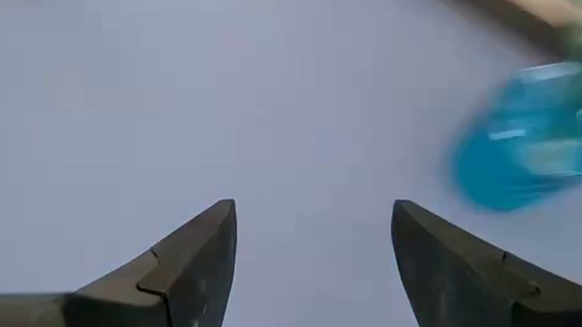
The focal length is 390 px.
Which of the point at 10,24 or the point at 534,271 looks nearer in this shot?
the point at 534,271

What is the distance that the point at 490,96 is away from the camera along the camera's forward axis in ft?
0.95

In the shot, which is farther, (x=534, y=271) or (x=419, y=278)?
(x=419, y=278)

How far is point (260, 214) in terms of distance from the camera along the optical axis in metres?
0.28

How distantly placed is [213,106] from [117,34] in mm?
123

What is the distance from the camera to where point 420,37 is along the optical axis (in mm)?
310

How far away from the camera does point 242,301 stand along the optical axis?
0.841 ft

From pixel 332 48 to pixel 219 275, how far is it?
26.3 centimetres

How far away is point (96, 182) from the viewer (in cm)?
29.3

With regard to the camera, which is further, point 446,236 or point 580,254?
point 580,254

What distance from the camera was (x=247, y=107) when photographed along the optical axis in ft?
0.99

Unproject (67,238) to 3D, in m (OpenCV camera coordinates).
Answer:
(-0.164, 0.055, 0.281)

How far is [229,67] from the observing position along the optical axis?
317mm

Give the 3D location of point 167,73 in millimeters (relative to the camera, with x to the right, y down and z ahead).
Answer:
(-104, -76, 321)

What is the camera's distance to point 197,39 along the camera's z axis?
1.081 ft

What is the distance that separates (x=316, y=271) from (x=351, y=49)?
0.17m

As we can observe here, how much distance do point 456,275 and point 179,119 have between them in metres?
0.27
